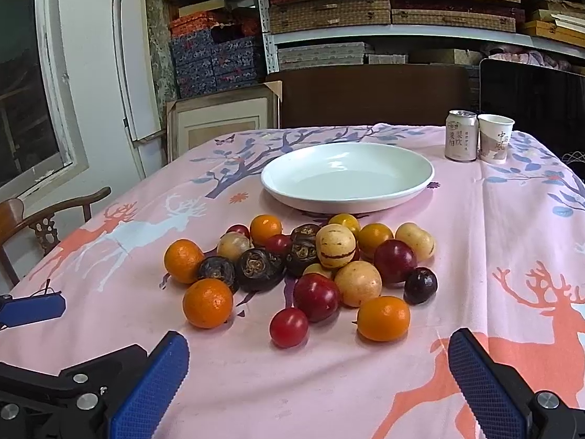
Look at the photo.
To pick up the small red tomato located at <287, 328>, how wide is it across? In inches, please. About 1.2 inches
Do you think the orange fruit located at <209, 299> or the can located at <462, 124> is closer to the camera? The orange fruit
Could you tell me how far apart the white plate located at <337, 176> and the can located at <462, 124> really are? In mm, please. About 255 millimetres
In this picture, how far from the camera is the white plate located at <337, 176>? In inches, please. About 20.3 inches
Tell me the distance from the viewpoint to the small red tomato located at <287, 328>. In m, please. About 0.236 metres
